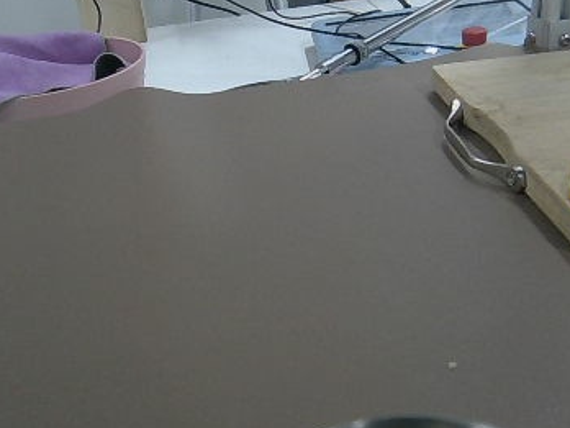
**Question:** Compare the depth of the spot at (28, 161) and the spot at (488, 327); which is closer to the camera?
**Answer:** spot at (488, 327)

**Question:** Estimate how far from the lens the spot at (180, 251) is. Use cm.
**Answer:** 38.5

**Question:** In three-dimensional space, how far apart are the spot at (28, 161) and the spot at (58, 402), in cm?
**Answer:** 25.4

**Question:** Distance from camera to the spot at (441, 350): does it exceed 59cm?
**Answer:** no

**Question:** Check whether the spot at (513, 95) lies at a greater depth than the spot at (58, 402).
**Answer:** yes

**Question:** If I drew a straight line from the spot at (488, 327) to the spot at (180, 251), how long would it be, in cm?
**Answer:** 15.7

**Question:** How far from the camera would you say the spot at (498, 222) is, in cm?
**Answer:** 38.2

